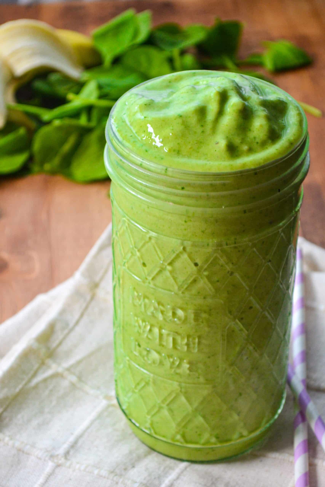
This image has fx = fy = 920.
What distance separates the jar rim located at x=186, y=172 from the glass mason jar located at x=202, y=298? 0.057 m
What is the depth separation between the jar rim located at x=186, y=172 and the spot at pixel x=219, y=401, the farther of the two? 0.065 m
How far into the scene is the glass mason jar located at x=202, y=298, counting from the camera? 0.350 m
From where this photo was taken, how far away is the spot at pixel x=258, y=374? 0.383 m
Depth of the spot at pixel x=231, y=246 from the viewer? 0.336 m
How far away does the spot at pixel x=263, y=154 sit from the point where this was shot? 0.323 m
